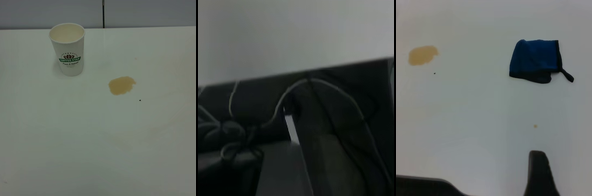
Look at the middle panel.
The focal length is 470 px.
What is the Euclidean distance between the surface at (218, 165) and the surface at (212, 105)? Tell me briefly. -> Looks like 0.20m.
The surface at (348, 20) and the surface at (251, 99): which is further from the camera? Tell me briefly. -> The surface at (251, 99), by depth.
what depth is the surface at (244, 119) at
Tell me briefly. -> About 1.46m from the camera.
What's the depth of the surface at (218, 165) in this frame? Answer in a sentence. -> Its depth is about 1.49m.
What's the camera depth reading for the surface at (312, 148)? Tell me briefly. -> Estimated at 1.47m.
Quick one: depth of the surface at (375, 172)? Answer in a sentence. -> I'd say 1.49m.
